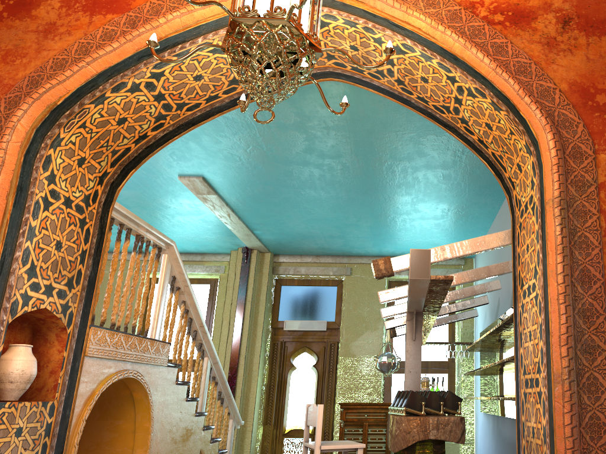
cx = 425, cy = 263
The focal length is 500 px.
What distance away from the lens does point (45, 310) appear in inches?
147

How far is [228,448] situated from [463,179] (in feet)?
18.2

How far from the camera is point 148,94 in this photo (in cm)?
406

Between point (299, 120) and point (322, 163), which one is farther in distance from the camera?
point (322, 163)

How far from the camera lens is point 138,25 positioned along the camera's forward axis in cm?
364

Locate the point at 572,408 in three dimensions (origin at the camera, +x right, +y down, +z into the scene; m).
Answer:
(0.90, 0.87, 3.01)

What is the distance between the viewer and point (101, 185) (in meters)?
4.28

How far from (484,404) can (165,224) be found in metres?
6.73

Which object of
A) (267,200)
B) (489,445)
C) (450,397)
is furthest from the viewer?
(489,445)

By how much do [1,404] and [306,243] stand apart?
7211mm

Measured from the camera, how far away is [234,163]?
6812mm

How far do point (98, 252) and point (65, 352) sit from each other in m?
0.87

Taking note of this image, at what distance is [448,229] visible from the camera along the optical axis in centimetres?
947

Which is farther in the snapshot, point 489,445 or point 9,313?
point 489,445

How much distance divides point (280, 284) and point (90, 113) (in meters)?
7.60

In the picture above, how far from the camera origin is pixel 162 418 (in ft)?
18.3

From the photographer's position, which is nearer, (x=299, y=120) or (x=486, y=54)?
(x=486, y=54)

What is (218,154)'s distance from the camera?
6.56m

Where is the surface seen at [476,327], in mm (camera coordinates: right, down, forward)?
(1125, 1382, 10759)

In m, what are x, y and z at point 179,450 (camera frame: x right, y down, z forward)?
(-2.89, 2.24, 6.03)

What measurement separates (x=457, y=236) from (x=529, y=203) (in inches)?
234

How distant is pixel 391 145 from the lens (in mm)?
6308

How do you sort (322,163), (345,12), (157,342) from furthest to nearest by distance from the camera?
(322,163) > (157,342) > (345,12)
